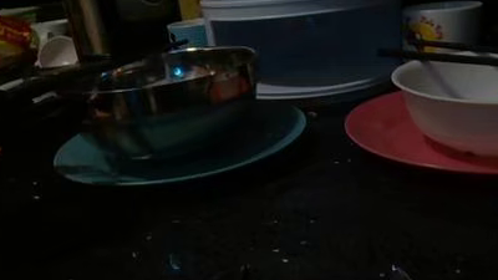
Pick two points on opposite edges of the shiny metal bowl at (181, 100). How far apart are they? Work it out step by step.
Actual size ≈ 13.6 cm
Edge pixels: (90, 130), (255, 77)
Size in the image = √((255 − 90)² + (130 − 77)²) = 173 px
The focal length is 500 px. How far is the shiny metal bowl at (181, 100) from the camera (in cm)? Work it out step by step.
Distance = focal length × actual size / size in the image = 500 × 13.6 / 173 = 39.3 cm
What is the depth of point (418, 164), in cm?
33.8
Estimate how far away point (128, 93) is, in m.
0.364
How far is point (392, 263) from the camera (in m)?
0.267
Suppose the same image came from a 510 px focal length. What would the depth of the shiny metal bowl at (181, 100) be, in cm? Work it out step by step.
Distance = focal length × actual size / size in the image = 510 × 13.6 / 173 = 40.1 cm
